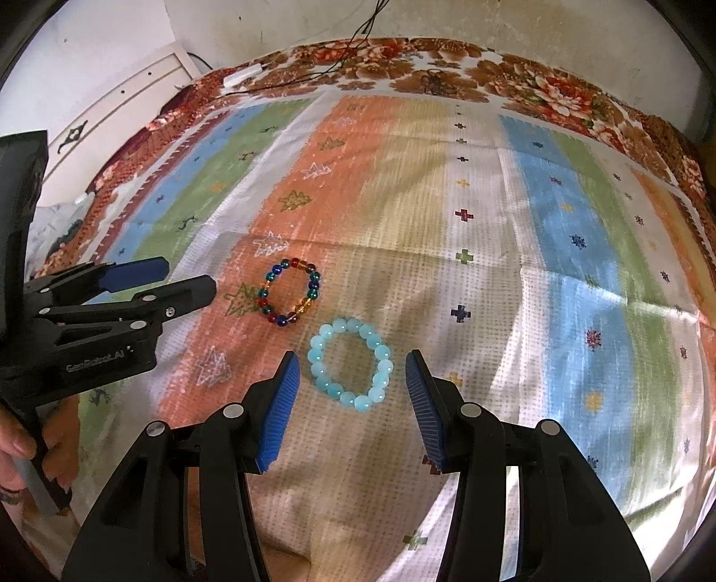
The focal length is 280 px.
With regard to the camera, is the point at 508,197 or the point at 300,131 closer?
the point at 508,197

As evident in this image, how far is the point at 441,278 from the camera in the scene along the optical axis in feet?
0.74

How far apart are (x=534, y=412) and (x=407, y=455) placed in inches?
3.90

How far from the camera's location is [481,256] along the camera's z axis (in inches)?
9.15

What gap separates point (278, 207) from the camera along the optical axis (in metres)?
0.30

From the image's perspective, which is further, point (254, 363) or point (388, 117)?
point (388, 117)

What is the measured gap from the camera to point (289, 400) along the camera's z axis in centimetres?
10.1

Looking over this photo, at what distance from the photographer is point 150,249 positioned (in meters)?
0.29

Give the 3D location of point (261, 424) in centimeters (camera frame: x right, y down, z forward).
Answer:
(-2.9, 3.9, 7.2)

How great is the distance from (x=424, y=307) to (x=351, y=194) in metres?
0.16

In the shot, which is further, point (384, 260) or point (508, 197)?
point (508, 197)

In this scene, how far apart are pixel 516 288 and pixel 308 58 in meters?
0.90

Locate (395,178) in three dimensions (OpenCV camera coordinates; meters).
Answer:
(0.046, -0.136, 0.304)

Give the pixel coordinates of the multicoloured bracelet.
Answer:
(291, 292)

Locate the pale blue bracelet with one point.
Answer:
[350, 368]

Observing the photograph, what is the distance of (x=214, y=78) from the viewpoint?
0.66 metres

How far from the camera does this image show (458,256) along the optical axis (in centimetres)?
23.6

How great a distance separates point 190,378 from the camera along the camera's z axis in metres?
0.20

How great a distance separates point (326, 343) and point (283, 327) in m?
0.04
